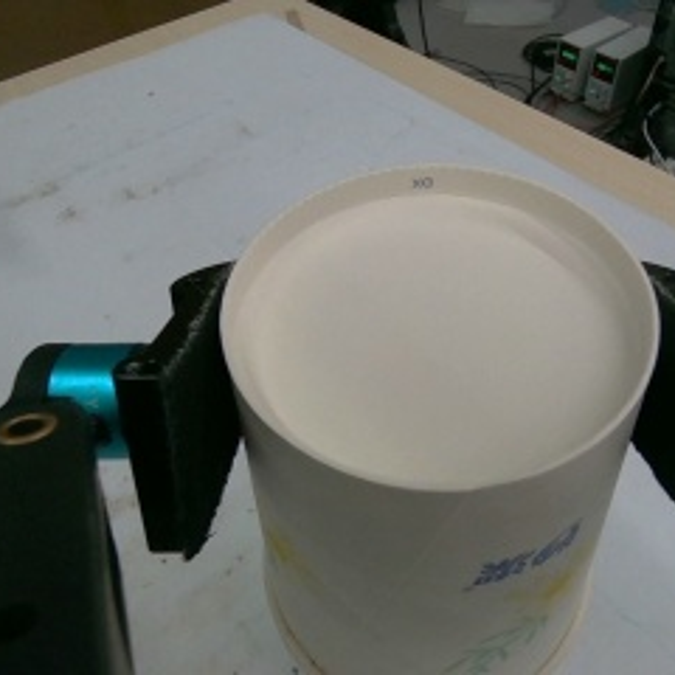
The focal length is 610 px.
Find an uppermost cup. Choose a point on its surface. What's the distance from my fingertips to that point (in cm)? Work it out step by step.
Where the fingertips would meet: at (427, 372), depth ≈ 11.2 cm
Uppermost cup: at (437, 381), depth ≈ 8.3 cm
Ahead = object depth − fingertip depth = 8.3 − 11.2 = -2.9 cm
Right of the fingertips ≈ -0.1 cm
Down from the fingertips ≈ -0.1 cm
Straight-line distance = √(ahead² + right² + down²) = √((-2.9)² + (-0.1)² + (-0.1)²) = 2.9 cm
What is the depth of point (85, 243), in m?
0.371
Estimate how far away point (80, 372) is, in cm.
8.3
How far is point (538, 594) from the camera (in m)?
0.088
